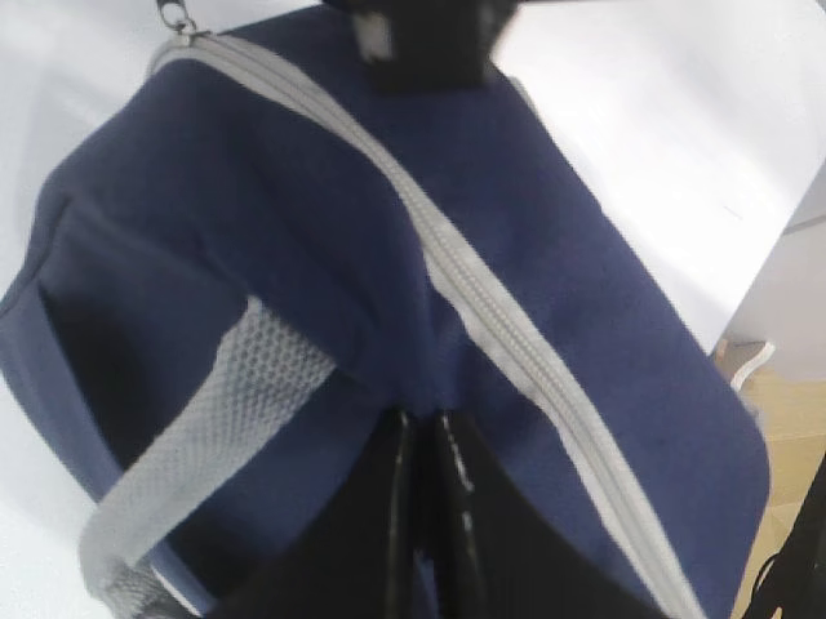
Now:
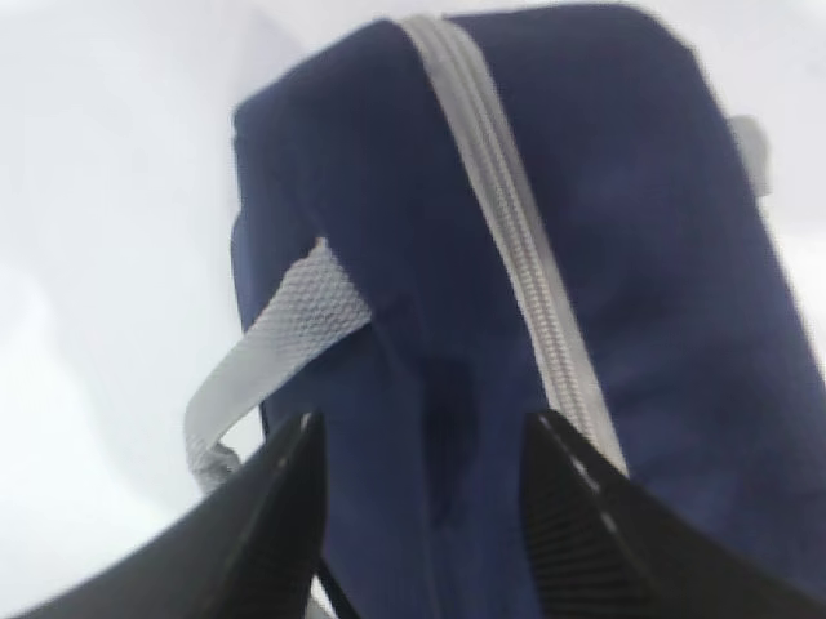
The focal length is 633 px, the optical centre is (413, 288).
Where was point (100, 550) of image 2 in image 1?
out of view
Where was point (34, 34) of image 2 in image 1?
out of view
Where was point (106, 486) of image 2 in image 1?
out of view
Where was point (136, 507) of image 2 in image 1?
out of view
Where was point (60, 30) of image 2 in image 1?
out of view
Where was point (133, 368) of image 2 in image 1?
out of view
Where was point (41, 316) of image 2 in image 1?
out of view
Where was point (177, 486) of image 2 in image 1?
out of view
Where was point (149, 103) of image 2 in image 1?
out of view
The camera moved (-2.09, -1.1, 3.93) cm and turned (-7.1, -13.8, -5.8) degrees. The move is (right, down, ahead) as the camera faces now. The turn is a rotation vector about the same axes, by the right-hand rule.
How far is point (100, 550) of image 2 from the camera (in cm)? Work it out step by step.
Match in image 1: out of view, so can't triangulate
Estimated depth ≈ 32.9 cm
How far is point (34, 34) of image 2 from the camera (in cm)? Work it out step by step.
Match in image 1: out of view, so can't triangulate
Estimated depth ≈ 34.1 cm
